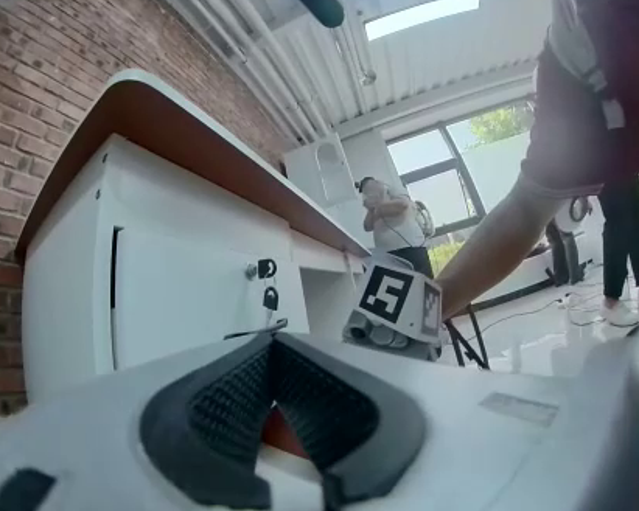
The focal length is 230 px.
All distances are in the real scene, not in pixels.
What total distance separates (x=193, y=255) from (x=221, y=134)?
111 mm

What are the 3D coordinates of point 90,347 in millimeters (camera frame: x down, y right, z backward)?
(64, -136, -100)

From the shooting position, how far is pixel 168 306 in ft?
0.497

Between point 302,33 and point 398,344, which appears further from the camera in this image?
point 302,33

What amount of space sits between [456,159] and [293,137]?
7.669 ft

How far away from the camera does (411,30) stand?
6.151 feet

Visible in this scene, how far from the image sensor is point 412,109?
9.533ft

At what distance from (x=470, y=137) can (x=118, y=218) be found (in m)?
4.130

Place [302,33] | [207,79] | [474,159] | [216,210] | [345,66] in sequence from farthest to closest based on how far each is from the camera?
[474,159]
[345,66]
[302,33]
[207,79]
[216,210]

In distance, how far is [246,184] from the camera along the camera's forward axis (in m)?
0.259

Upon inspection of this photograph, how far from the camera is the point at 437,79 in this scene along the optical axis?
2634 millimetres

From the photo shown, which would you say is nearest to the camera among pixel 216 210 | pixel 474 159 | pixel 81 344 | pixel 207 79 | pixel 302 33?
pixel 81 344

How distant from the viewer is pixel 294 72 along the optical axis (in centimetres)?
181.0

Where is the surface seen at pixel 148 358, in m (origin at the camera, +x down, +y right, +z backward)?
(0.074, -0.111, -0.127)

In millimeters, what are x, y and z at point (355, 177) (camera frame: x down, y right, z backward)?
(-1089, 532, -3249)

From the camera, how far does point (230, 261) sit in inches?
9.18

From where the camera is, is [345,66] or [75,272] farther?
[345,66]

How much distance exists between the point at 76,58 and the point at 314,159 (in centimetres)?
182.1

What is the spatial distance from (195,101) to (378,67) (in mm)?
2439

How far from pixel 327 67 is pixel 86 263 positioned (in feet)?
10.176

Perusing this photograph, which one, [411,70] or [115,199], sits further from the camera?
[411,70]

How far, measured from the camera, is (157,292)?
0.145m

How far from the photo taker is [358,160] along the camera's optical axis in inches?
128.56
